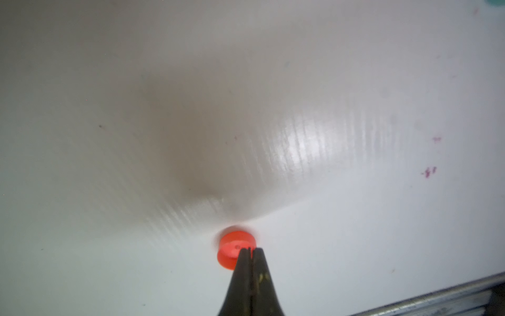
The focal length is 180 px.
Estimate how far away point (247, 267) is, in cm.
7.8
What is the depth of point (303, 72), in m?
0.077
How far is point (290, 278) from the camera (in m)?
0.139
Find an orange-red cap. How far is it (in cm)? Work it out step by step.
Pixel: (235, 240)
Endpoints: (219, 262), (248, 233)
Size in pixels = √((248 − 219)² + (262 − 233)²) = 41 px
Actual size ≈ 2.6 cm
Distance = focal length × actual size ÷ size in pixels = 180 × 2.6 ÷ 41 = 11.4 cm
